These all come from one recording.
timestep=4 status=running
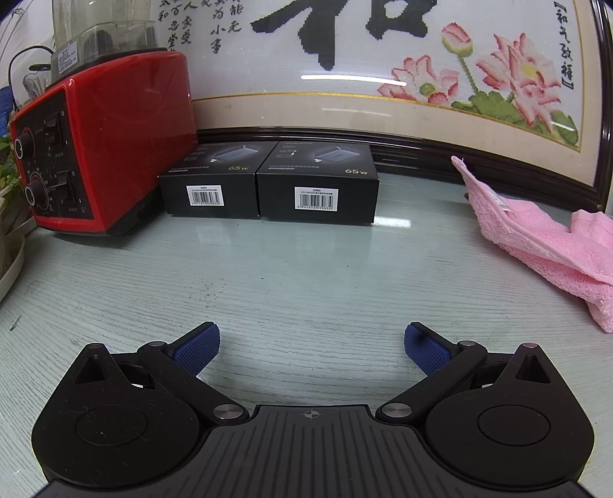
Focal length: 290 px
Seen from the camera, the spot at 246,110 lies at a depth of 333 millimeters.
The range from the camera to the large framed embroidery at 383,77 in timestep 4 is 288 millimeters.
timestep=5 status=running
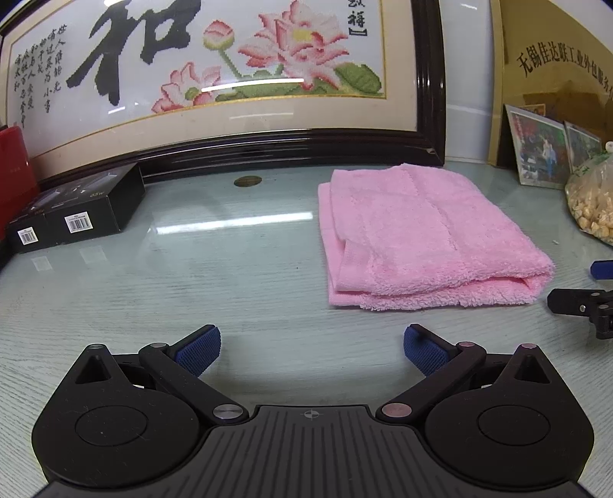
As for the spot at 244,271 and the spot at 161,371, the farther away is the spot at 244,271.
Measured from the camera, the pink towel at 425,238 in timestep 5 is 189 millimeters away.
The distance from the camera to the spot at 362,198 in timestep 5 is 231 millimeters.
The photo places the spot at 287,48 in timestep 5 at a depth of 291 millimeters.
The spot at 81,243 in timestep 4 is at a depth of 230 millimeters.
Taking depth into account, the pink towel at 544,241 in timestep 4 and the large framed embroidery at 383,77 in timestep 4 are 257 millimeters apart.
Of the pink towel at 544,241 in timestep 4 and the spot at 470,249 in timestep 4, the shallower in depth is the pink towel at 544,241 in timestep 4.
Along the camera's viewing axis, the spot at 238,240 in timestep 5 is 237 millimeters out.
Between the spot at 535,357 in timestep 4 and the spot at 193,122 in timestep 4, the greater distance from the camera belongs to the spot at 193,122 in timestep 4.
